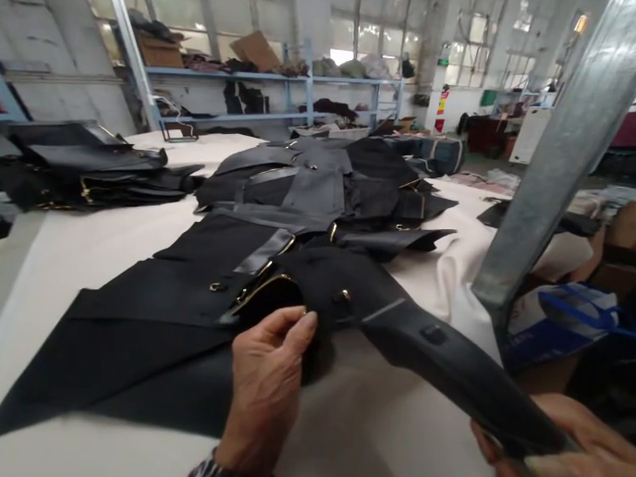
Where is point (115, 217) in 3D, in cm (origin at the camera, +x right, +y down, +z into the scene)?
(-54.4, -7.9, 81.7)

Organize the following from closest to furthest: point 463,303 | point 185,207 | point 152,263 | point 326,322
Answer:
point 326,322
point 463,303
point 152,263
point 185,207

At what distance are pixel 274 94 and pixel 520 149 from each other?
14.031 feet

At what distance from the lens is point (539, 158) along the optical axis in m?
0.293

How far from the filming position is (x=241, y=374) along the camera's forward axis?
0.241 metres

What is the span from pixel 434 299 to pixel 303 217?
338 millimetres

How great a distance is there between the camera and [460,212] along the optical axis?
0.743 meters

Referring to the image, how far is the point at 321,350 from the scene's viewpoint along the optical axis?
40.5 centimetres

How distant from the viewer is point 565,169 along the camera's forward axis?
279mm

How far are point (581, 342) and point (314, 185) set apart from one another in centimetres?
81.5

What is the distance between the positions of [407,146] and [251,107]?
2.771 metres

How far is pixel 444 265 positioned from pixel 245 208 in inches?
18.74

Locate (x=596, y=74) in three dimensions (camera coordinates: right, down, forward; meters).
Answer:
(0.257, -0.198, 0.220)

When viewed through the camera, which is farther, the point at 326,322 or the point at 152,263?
the point at 152,263

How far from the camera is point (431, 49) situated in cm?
462.1

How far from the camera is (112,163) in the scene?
3.098 feet

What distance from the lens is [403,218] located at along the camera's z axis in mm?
701

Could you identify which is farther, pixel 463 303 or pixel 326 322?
pixel 463 303

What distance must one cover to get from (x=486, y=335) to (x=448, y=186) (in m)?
0.702

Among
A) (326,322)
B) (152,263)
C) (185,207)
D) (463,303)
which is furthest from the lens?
(185,207)

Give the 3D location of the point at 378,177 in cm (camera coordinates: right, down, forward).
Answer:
(16.9, -22.6, 76.7)

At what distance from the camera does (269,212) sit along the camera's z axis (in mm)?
675
